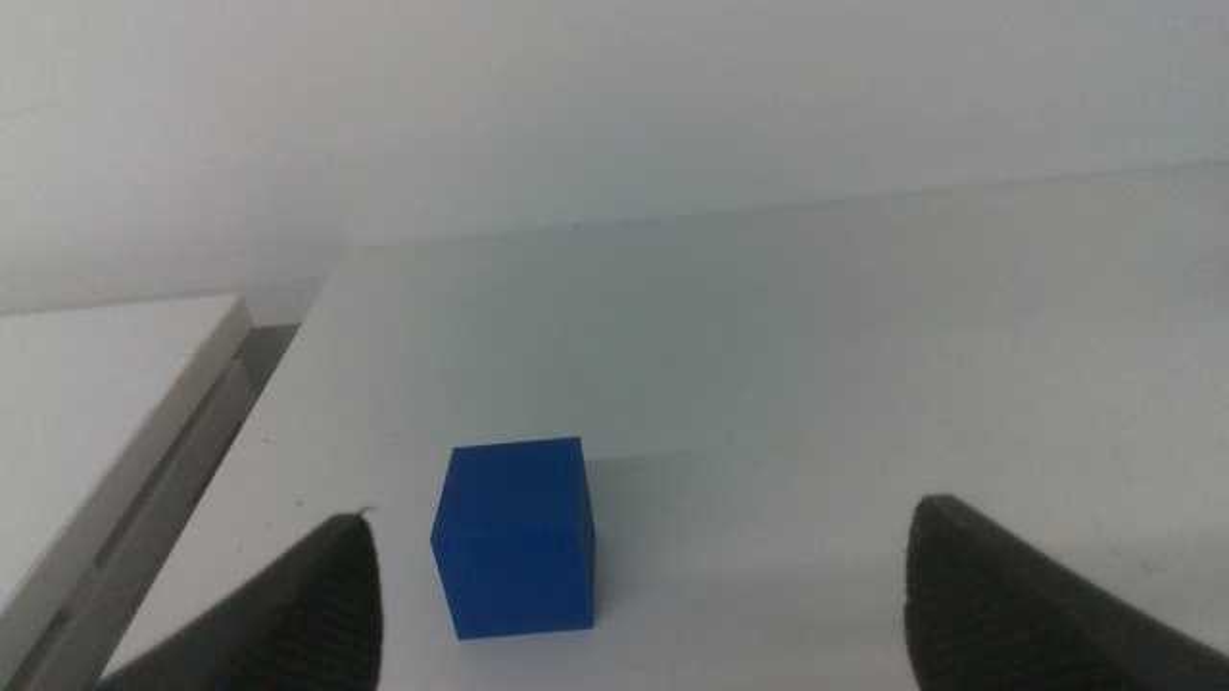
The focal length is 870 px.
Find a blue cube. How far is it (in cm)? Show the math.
Location: (513, 534)
Edges: (504, 445), (522, 634)
Size in the image = √((522 - 504)² + (634 - 445)²) = 190 px
True size ≈ 6.8 cm
Distance from the camera = focal length × true size / size in the image = 870 × 6.8 / 190 = 31.1 cm
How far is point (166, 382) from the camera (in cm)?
49.0
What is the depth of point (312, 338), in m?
0.529
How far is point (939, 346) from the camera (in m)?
0.449
